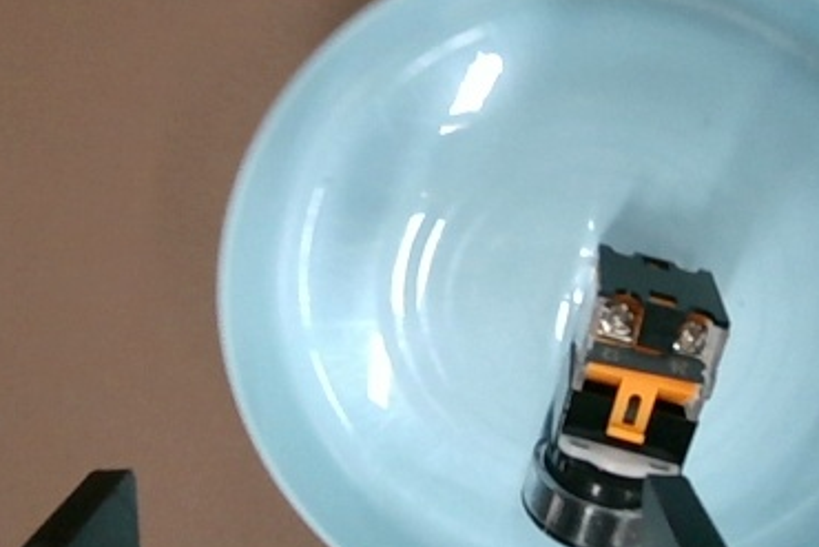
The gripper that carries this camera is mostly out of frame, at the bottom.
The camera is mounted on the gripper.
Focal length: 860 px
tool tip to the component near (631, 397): 6 cm
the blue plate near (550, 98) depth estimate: 21 cm
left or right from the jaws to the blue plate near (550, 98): Right
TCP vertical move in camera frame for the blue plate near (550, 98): Up
